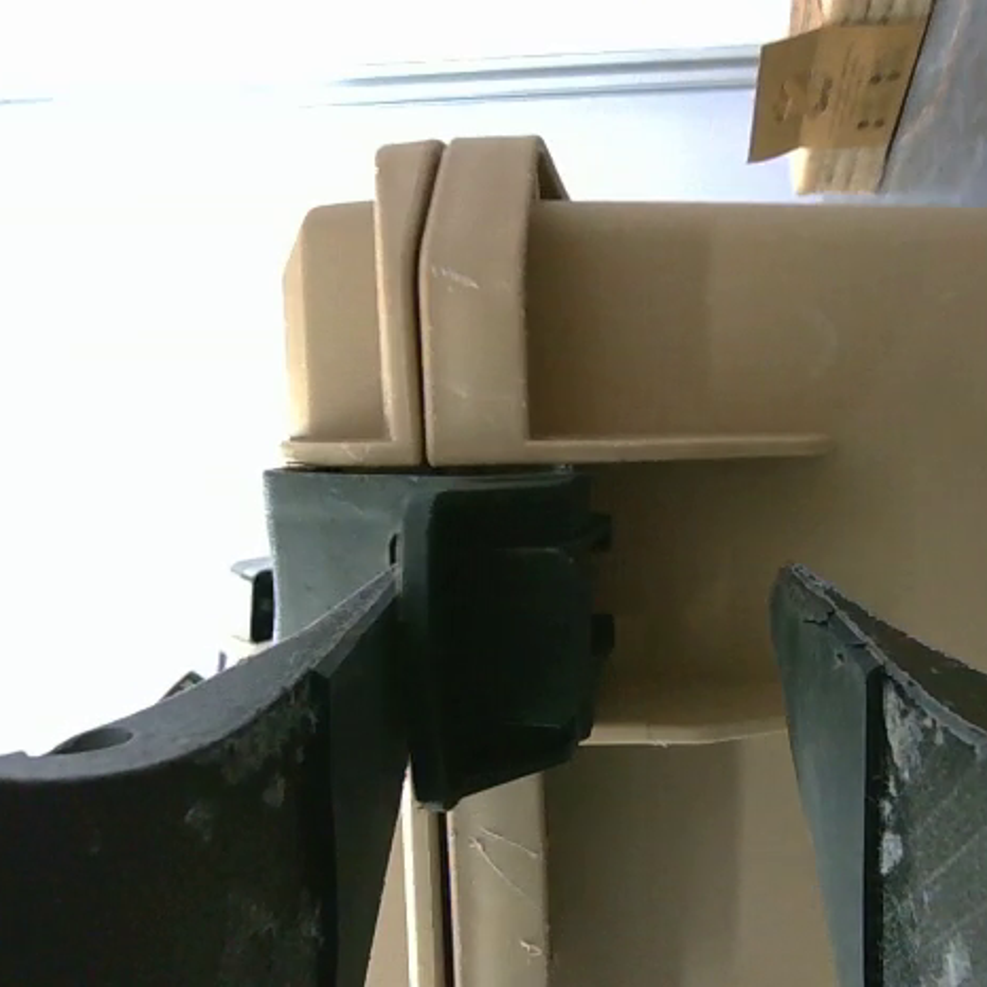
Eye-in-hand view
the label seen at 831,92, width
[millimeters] 79 millimeters
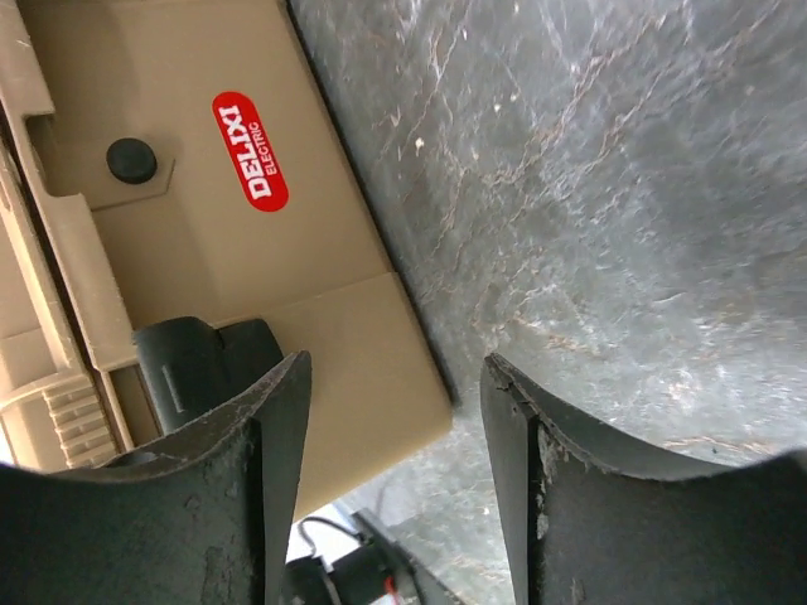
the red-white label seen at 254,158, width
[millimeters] 23 millimeters
